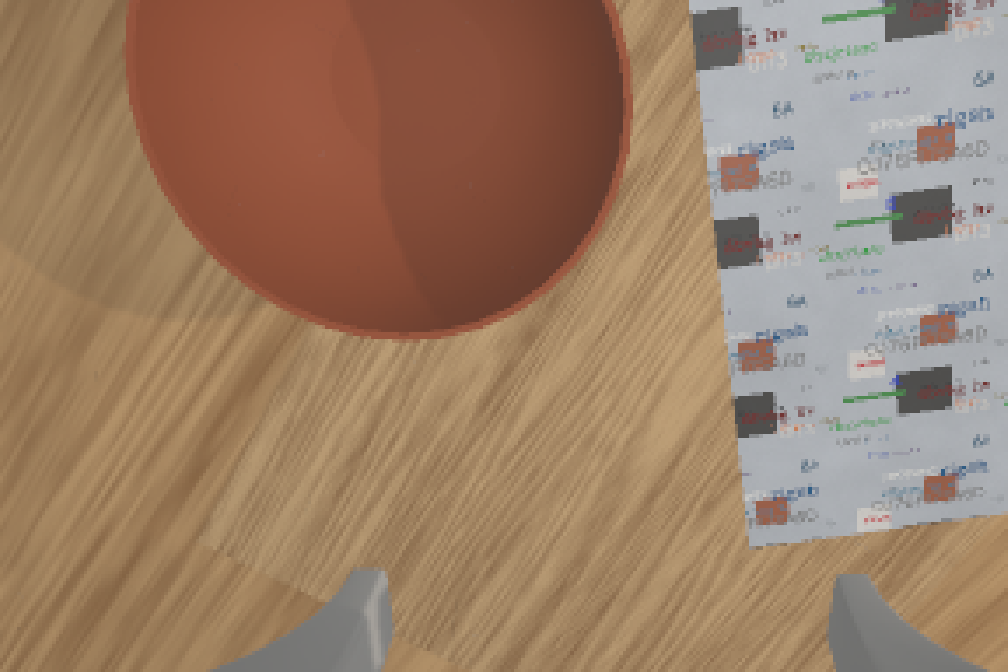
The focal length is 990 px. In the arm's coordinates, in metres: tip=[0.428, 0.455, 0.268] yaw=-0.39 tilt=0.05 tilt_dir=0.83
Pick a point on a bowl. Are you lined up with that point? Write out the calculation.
Bowl: at (379, 75)
Going straight down, the gripper lands at: (606, 211)
Offset right in the picture ≈ -0.089 m
Offset up in the picture ≈ 0.052 m
Picture right, in the arm's axes = (cos(yaw), sin(yaw)) = (cos(-0.39), sin(-0.39)) = (0.925, -0.380)
Picture up, in the arm's axes = (-sin(yaw), cos(yaw)) = (0.380, 0.925)
Move = offset right × picture right + offset up × picture up = -0.089 × (0.925, -0.380) + 0.052 × (0.380, 0.925) = (-0.063, 0.082) m
Target = tip + move = (0.428, 0.455) + (-0.063, 0.082) = (0.365, 0.537) m
Length of the move = √((-0.063)² + 0.082²) = 0.103 m
Lined up (within 0.02 m)? 0.103 ≥ 0.02, so no
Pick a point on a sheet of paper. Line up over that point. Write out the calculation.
Sheet of paper: at (967, 145)
Going straight down, the gripper lands at: (606, 211)
Offset right in the picture ≈ 0.148 m
Offset up in the picture ≈ 0.029 m
Picture right, in the arm's axes = (cos(yaw), sin(yaw)) = (cos(-0.39), sin(-0.39)) = (0.925, -0.380)
Picture up, in the arm's axes = (-sin(yaw), cos(yaw)) = (0.380, 0.925)
Move = offset right × picture right + offset up × picture up = 0.148 × (0.925, -0.380) + 0.029 × (0.380, 0.925) = (0.148, -0.029) m
Target = tip + move = (0.428, 0.455) + (0.148, -0.029) = (0.576, 0.426) m
Length of the move = √(0.148² + (-0.029)²) = 0.151 m
Already lined up (within 0.02 m)? 0.151 ≥ 0.02, so no
